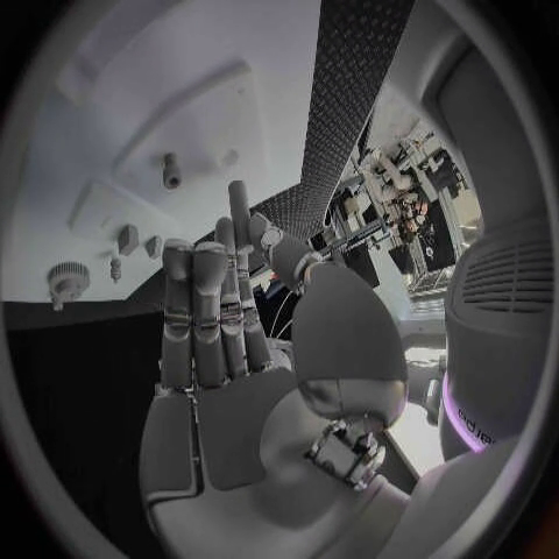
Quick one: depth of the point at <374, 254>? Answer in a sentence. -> From where the picture was taken, the point at <374, 254> is about 2.99 metres away.
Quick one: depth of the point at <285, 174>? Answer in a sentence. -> From where the picture was taken, the point at <285, 174> is about 0.19 metres away.
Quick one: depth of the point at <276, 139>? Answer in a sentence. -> From where the picture was taken, the point at <276, 139> is about 0.13 metres away.
